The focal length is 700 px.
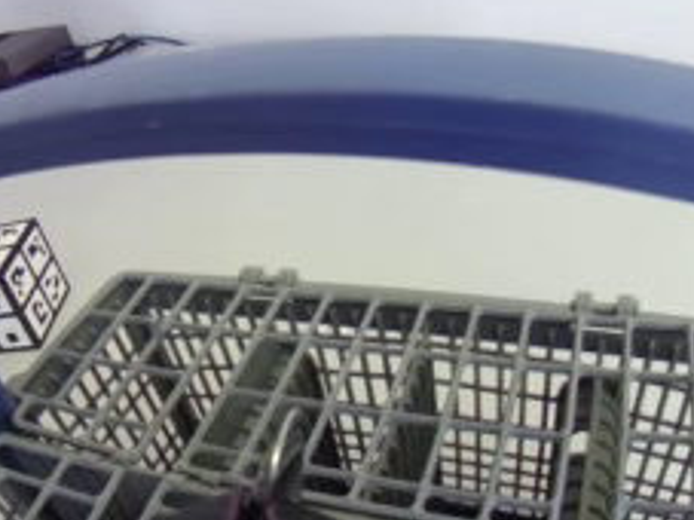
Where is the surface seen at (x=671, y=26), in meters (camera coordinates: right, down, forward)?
(0.280, -0.203, 0.527)

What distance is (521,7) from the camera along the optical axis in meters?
0.599

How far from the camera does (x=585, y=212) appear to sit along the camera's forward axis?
417 mm

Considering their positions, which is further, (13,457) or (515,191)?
(515,191)

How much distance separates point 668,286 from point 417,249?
14.9 centimetres

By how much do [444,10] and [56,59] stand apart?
55.2cm

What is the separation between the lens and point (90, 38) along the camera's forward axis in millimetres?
958

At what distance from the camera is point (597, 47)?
578 millimetres

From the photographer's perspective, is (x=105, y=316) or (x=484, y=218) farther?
(x=484, y=218)

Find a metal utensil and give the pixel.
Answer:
[285,448]

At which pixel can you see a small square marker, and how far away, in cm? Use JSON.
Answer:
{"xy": [10, 279], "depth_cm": 37.6}

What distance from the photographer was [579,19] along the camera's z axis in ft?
1.882

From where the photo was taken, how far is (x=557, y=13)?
1.908 ft

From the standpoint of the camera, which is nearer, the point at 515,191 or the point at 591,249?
the point at 591,249

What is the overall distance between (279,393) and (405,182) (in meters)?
0.326

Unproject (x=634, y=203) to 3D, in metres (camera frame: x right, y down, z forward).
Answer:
(0.184, -0.039, 0.418)

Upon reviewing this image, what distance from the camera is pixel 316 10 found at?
2.380 ft

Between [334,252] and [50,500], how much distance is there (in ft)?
0.961

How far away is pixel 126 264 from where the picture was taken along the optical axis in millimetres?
457
